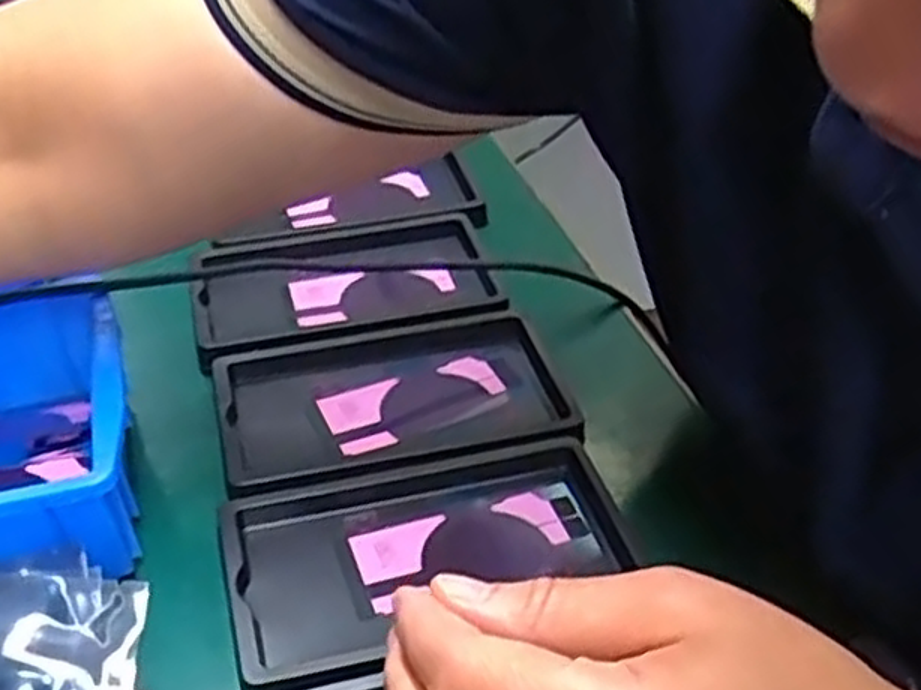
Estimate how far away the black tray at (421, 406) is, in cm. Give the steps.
Endpoints: (219, 431), (558, 373)
Actual size ≈ 16.2 cm
Size in pixels = √((558 - 219)² + (431 - 373)²) = 344 px
Focal length ≈ 970 px
Depth = focal length × actual size / size in pixels = 970 × 16.2 / 344 = 45.7 cm
